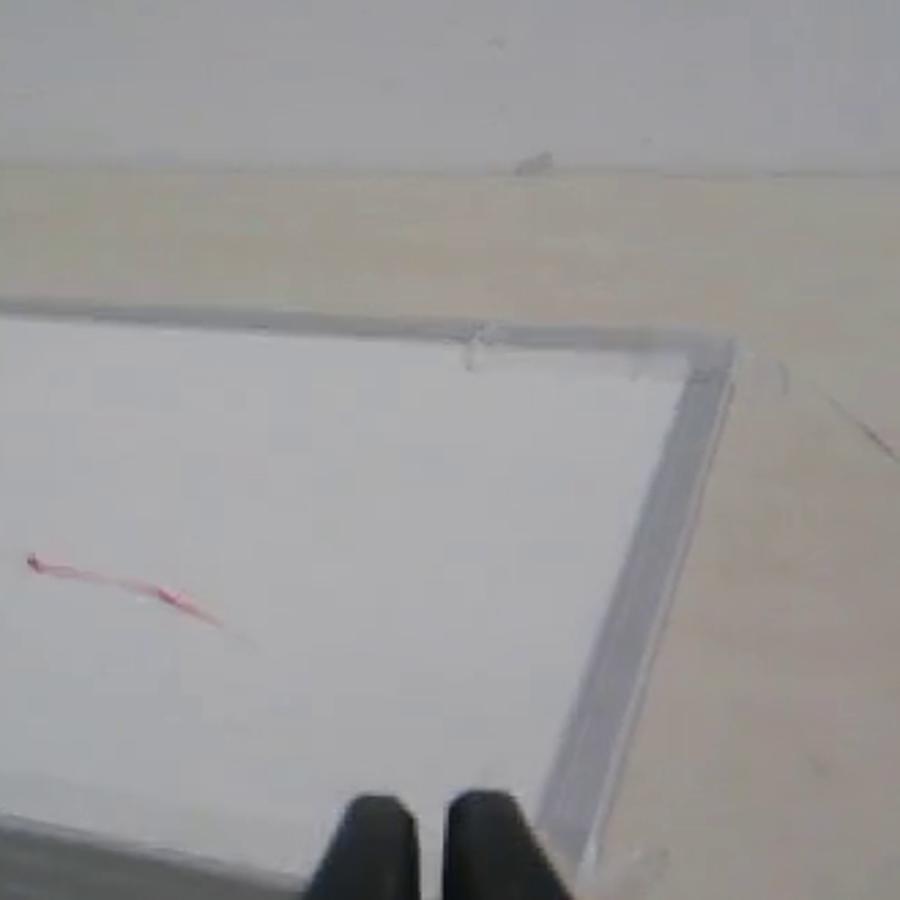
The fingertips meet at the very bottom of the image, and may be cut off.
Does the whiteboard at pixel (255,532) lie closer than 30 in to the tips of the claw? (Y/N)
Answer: Y.
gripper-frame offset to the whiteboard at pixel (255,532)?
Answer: Left by 2.4 in, down by 3.7 in, forward by 13.5 in.
